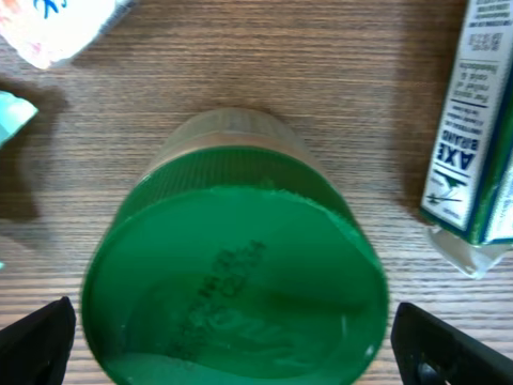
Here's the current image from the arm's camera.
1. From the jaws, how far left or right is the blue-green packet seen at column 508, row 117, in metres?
right by 0.087 metres
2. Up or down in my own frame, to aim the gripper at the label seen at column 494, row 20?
up
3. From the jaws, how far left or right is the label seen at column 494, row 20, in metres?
right by 0.083 metres
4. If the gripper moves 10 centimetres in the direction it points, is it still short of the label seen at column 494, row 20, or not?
nope
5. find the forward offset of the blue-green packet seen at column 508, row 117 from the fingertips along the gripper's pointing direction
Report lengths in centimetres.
around 3.7 centimetres
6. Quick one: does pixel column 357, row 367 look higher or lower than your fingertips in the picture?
lower
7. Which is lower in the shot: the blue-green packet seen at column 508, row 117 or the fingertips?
the fingertips
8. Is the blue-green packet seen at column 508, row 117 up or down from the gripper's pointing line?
up
